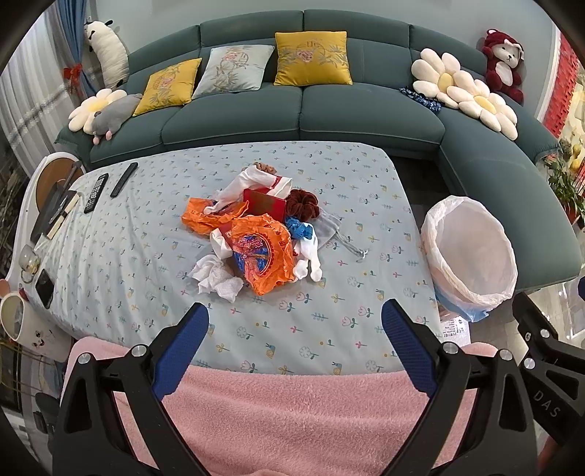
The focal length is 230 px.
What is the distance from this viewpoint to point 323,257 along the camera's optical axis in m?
0.387

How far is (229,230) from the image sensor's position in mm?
377

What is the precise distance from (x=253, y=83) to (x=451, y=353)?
1.323 metres

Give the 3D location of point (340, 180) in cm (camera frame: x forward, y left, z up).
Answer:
(50.2, -10.9, 13.2)

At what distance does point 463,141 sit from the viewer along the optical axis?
0.732m

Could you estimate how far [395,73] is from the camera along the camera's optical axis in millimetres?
1050

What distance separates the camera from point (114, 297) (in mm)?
346

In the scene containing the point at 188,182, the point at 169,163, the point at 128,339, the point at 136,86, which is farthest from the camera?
the point at 136,86

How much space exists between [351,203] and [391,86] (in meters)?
1.195

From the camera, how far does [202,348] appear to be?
0.299m

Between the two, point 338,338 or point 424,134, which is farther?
point 424,134

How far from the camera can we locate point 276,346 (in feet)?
0.994

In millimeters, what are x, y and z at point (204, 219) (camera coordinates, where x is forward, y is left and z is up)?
(435, 181, 36)

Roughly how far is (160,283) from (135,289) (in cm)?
6.5

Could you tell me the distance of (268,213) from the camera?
17.00 inches

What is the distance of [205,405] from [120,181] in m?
0.700

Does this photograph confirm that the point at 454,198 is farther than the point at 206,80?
No
